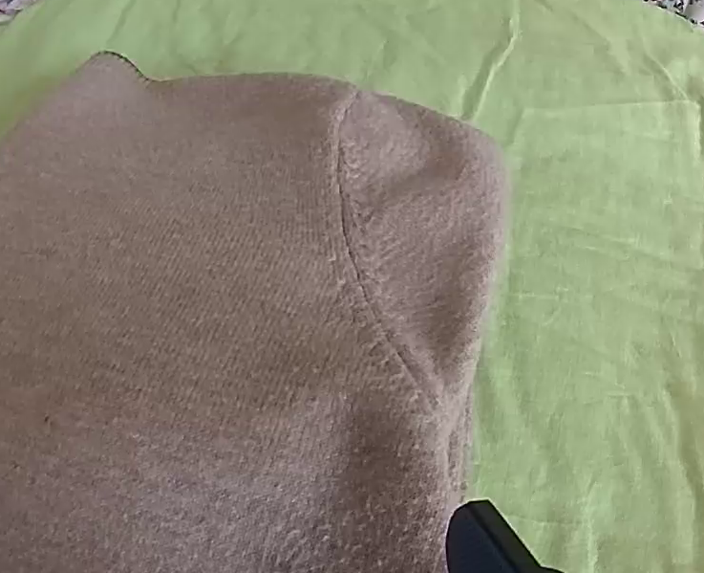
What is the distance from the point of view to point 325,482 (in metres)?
0.148

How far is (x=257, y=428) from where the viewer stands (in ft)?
0.499

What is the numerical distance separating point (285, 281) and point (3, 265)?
101 millimetres

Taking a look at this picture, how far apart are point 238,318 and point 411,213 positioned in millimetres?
76

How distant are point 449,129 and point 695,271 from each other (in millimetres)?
153

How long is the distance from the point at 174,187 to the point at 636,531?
0.219 m

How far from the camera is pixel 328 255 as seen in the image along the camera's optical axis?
0.654 feet

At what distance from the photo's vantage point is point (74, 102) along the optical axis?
26.4cm

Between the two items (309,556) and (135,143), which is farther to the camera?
(135,143)

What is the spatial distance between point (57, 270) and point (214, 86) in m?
0.149

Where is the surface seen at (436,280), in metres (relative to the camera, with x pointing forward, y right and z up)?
(0.199, 0.029, 0.002)

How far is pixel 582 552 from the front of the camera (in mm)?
181

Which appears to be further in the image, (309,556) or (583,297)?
(583,297)

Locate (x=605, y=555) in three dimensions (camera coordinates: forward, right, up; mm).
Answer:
(180, 96, -90)

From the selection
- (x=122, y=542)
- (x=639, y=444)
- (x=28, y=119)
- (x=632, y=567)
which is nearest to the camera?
(x=122, y=542)

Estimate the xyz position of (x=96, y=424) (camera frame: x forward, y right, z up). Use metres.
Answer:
(0.150, -0.071, -0.039)

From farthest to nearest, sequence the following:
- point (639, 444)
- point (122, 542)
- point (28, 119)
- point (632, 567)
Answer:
point (28, 119) > point (639, 444) > point (632, 567) > point (122, 542)

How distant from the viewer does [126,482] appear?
144mm

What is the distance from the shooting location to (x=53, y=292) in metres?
0.175

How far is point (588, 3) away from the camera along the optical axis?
39.5 cm

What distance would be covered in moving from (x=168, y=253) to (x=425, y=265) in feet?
0.288

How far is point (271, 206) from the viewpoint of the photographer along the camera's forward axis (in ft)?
0.703
